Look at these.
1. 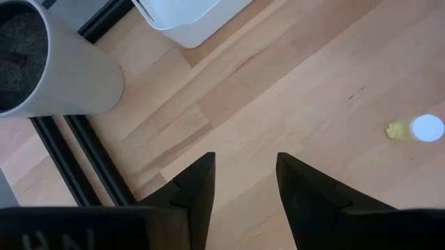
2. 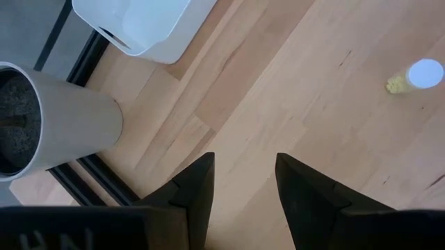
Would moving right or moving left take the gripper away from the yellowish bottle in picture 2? left
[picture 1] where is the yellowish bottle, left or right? right
